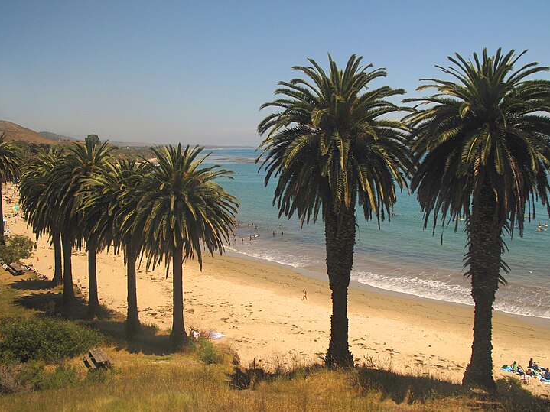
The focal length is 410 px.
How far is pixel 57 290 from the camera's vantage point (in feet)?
79.5

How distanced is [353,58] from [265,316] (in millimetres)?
17743

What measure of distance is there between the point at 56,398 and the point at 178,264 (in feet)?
25.4

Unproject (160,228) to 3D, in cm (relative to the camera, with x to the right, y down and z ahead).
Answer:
(-439, 85, 1568)

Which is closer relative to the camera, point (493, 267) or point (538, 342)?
point (493, 267)

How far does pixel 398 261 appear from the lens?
41.7 metres

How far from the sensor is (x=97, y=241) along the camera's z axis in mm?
18100

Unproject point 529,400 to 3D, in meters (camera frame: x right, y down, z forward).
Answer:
(6.57, 5.03, 10.78)

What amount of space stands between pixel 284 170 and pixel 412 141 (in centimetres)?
410

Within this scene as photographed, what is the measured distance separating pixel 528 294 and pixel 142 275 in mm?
30555

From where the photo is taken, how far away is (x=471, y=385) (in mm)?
12079

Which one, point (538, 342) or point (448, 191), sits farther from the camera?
point (538, 342)

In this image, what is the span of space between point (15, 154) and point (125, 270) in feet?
41.6

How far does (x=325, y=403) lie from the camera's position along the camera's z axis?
31.6 ft

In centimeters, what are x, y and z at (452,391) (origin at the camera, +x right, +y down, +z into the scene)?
(489, 512, 1148)

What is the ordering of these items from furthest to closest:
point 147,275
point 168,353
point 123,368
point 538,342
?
point 147,275 → point 538,342 → point 168,353 → point 123,368

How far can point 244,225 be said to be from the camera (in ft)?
209

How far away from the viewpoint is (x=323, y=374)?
1266 centimetres

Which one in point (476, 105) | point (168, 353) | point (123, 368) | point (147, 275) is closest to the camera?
point (476, 105)

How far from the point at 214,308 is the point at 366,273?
16.4 meters

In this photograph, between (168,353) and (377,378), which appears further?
(168,353)

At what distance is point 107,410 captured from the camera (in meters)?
8.83

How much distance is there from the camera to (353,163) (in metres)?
12.6
